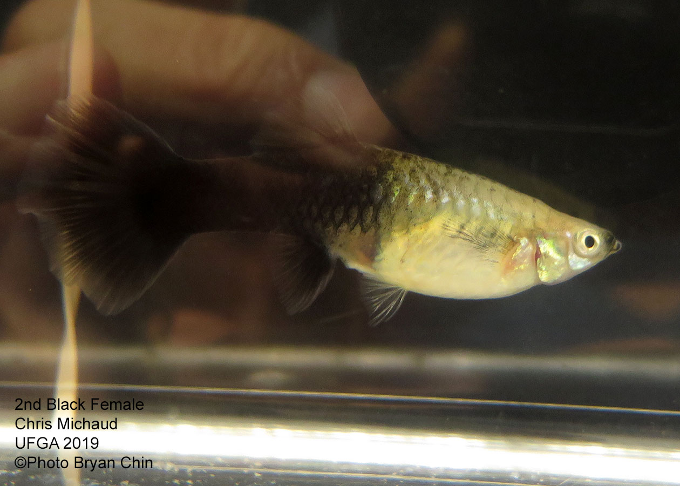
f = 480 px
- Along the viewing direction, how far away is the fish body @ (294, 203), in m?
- Close to 0.042 m.
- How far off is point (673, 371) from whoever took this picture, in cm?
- About 5.9 cm from the camera.
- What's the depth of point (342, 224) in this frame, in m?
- I'd estimate 0.042 m.
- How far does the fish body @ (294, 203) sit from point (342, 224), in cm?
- Roughly 0.5 cm in a straight line.
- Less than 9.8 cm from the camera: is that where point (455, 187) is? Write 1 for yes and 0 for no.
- 1
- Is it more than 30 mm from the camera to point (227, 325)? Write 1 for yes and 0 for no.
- 1
